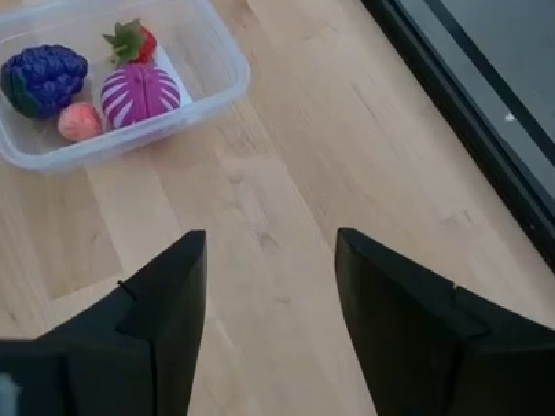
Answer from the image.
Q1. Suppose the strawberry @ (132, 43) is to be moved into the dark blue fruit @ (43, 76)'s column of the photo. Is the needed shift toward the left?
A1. Yes

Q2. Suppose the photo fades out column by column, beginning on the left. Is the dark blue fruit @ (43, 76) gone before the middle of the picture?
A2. Yes

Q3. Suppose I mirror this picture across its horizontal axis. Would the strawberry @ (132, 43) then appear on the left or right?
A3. Left

